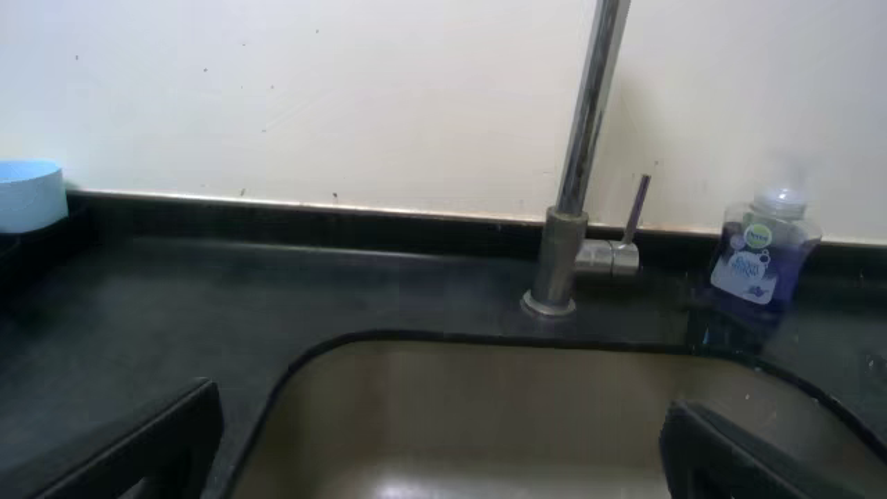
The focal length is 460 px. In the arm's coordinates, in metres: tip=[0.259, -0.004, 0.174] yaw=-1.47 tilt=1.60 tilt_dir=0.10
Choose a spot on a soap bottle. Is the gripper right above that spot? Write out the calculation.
Soap bottle: at (762, 241)
Spot straight below the gripper: below the picture
Gap right in the picture ≈ 0.300 m
Gap up in the picture ≈ 0.318 m
Picture right, in the arm's axes = (cos(yaw), sin(yaw)) = (cos(-1.47), sin(-1.47)) = (0.101, -0.995)
Picture up, in the arm's axes = (-sin(yaw), cos(yaw)) = (0.995, 0.101)
Move = gap right × picture right + gap up × picture up = 0.300 × (0.101, -0.995) + 0.318 × (0.995, 0.101) = (0.347, -0.266) m
New position = tip + move = (0.259, -0.004) + (0.347, -0.266) = (0.606, -0.270) m
Distance to move = √(0.347² + (-0.266)²) = 0.437 m
Lined up (within 0.02 m)? 0.437 ≥ 0.02, so no
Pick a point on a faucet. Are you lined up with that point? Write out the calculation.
Faucet: at (582, 154)
Spot straight below the gripper: below the picture
Gap right in the picture ≈ 0.108 m
Gap up in the picture ≈ 0.292 m
Picture right, in the arm's axes = (cos(yaw), sin(yaw)) = (cos(-1.47), sin(-1.47)) = (0.101, -0.995)
Picture up, in the arm's axes = (-sin(yaw), cos(yaw)) = (0.995, 0.101)
Move = gap right × picture right + gap up × picture up = 0.108 × (0.101, -0.995) + 0.292 × (0.995, 0.101) = (0.301, -0.078) m
New position = tip + move = (0.259, -0.004) + (0.301, -0.078) = (0.560, -0.082) m
Distance to move = √(0.301² + (-0.078)²) = 0.311 m
Lined up (within 0.02 m)? 0.311 ≥ 0.02, so no
